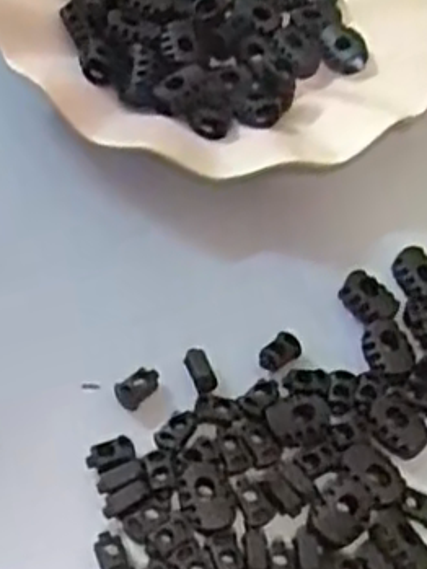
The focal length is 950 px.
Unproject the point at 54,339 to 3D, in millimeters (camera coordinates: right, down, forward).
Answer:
(-112, 39, 659)

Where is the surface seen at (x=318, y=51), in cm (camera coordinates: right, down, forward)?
(4.3, -9.5, 39.4)

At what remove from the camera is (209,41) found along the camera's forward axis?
37.8 centimetres

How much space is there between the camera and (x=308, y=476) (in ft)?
1.000

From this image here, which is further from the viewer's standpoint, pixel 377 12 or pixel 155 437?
pixel 377 12

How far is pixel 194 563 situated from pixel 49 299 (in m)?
0.371

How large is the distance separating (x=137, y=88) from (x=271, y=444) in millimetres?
145

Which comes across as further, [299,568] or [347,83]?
[347,83]

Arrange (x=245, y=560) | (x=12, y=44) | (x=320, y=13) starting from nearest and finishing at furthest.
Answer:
(x=245, y=560)
(x=12, y=44)
(x=320, y=13)

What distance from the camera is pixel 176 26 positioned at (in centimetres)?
37.2

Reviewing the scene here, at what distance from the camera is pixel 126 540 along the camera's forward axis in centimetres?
28.8

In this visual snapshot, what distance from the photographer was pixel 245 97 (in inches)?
14.51

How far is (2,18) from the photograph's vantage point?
36.1cm

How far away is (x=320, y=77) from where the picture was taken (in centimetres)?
39.1

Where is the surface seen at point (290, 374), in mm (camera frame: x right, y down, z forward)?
(26, 31, 323)

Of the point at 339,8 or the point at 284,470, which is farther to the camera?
the point at 339,8

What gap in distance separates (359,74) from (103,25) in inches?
4.12

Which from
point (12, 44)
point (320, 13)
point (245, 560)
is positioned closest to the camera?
point (245, 560)

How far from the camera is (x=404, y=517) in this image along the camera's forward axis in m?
0.300

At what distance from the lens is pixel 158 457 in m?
0.300

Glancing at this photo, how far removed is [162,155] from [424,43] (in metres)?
0.120

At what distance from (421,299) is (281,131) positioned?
81 mm

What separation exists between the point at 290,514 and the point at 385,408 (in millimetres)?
49
